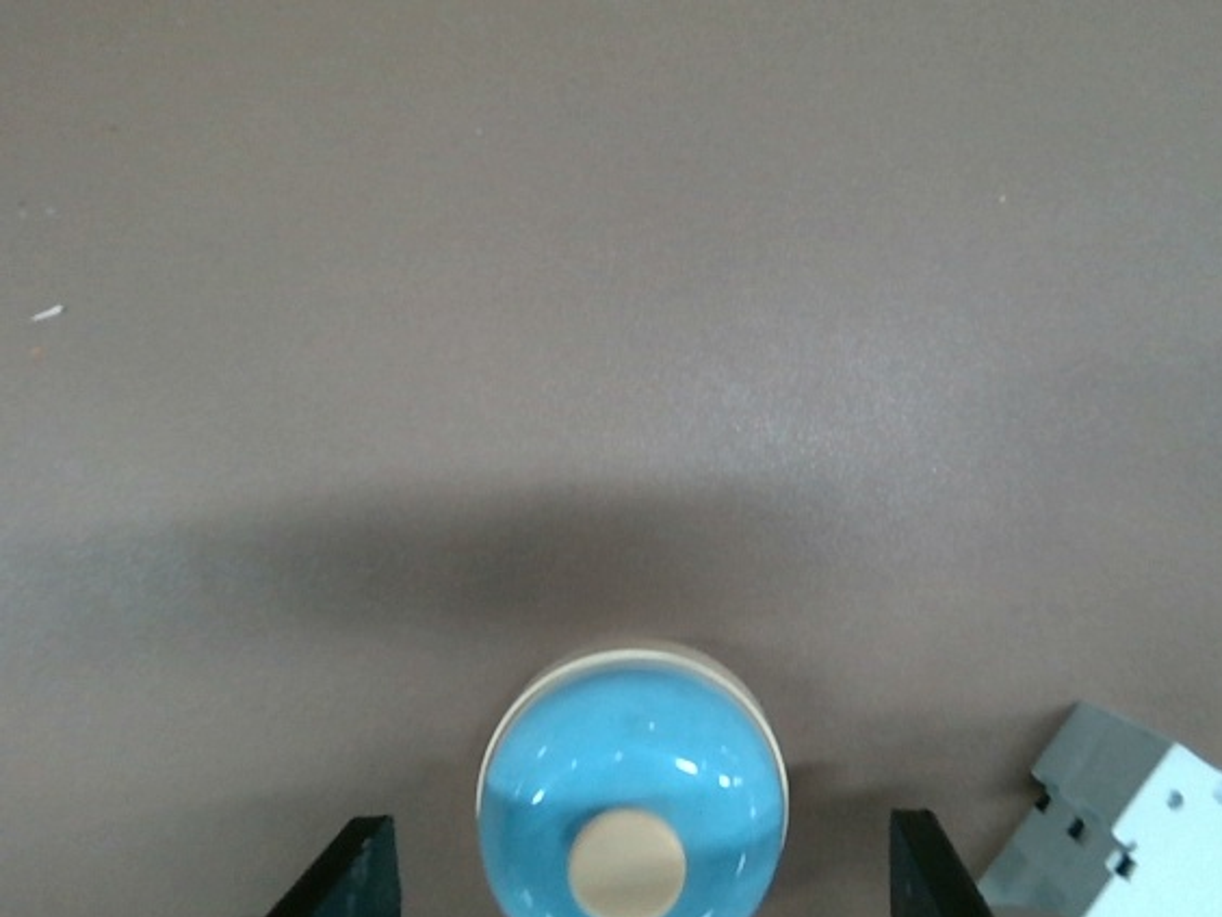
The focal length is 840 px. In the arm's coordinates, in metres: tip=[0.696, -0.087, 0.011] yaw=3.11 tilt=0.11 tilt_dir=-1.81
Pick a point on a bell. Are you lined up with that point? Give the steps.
Bell: pixel (631, 842)
Spot straight below the gripper: (642, 829)
Offset right in the picture ≈ -0.001 m
Offset up in the picture ≈ 0.006 m
Picture right, in the arm's axes = (cos(yaw), sin(yaw)) = (cos(3.11), sin(3.11)) = (-1.000, 0.032)
Picture up, in the arm's axes = (-sin(yaw), cos(yaw)) = (-0.032, -1.000)
Move = offset right × picture right + offset up × picture up = -0.001 × (-1.000, 0.032) + 0.006 × (-0.032, -1.000) = (0.001, -0.006) m
Target = tip + move = (0.696, -0.087) + (0.001, -0.006) = (0.697, -0.093) m
Distance to move = √(0.001² + (-0.006)²) = 0.006 m
Lined up (within 0.02 m)? 0.006 < 0.02, so yes
